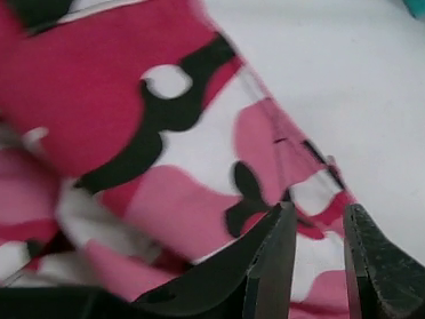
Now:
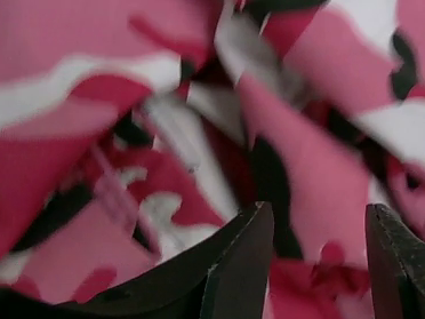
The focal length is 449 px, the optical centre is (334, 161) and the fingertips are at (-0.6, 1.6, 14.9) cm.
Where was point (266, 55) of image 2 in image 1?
[110, 216]
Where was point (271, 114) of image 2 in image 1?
[121, 273]
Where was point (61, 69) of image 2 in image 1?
out of view
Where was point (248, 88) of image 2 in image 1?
[95, 252]
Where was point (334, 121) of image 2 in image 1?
[183, 262]
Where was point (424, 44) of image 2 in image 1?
[265, 167]
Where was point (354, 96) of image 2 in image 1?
[191, 242]
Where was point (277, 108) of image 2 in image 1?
[126, 265]
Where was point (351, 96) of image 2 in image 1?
[188, 243]
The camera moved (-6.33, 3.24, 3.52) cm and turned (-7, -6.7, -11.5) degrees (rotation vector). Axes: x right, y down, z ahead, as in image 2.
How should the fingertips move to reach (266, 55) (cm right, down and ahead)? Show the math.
Same point in image 1: (110, 216)
Lens distortion: small
Without the rotation = (110, 216) rotated by (7, 6.7, 11.5) degrees = (172, 122)
Shift in x = 172 − 266 = -94 px
Pixels from centre = 172 − 334 = -162 px
Depth = (focal length × move right − pixels from centre × move ahead) / shift = (449 × (-6.33) − (-162) × 3.52) / (-94) = (-2842.17 − (-570.24)) / (-94) = -2271.93 / (-94) = 24.2 cm
Right of the camera = (x − centre x) × depth / focal length = (266 − 334) × 24.2 / 449 = -3.7 cm
Down from the camera = (y − centre y) × depth / focal length = (55 − 161) × 24.2 / 449 = -5.7 cm
Offset = (right, down, depth) − fingertips = (-3.7, -5.7, 24.2) − (-0.6, 1.6, 14.9) = (-3.1, -7.3, 9.3) cm
Between the fingers? no
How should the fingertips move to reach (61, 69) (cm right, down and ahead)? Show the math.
Same point in image 1: out of view, so can't triangulate
Depth ≈ 19.0 cm
Right of the camera ≈ -11.7 cm
Down from the camera ≈ -4.0 cm
Offset = (right, down, depth) − fingertips = (-11.7, -4.0, 19.0) − (-0.6, 1.6, 14.9) = (-11.1, -5.6, 4.1) cm
Between the fingers? no
